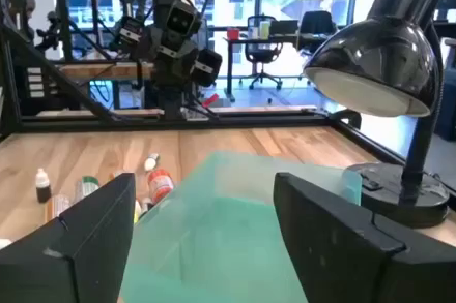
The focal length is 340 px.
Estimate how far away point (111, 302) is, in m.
0.082
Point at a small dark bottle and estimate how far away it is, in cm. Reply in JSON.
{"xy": [41, 185], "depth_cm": 47.5}
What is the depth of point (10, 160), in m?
0.627
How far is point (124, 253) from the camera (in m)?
0.091
